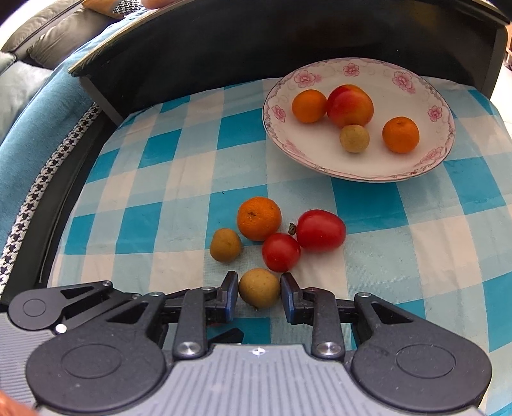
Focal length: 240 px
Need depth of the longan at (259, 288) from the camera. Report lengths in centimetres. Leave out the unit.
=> 13.1
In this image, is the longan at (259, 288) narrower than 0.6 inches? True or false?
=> false
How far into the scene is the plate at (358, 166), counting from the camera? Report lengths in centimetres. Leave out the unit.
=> 18.0
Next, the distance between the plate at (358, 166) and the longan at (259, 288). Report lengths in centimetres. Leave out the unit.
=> 12.7
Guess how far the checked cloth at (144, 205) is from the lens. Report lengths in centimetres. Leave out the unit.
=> 24.1
